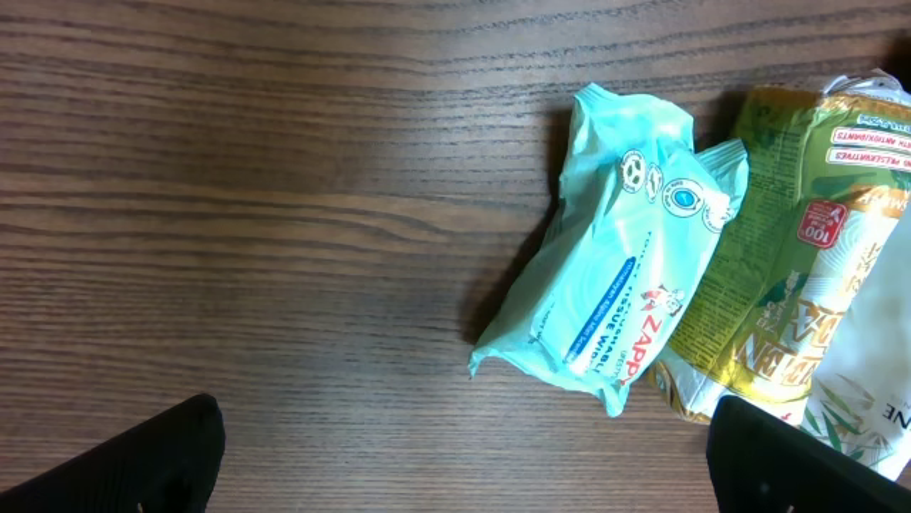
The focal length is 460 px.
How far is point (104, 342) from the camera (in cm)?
19.1
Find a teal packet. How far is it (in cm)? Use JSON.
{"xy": [587, 319], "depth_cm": 17.6}
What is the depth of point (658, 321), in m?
0.180
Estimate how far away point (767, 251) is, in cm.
17.0
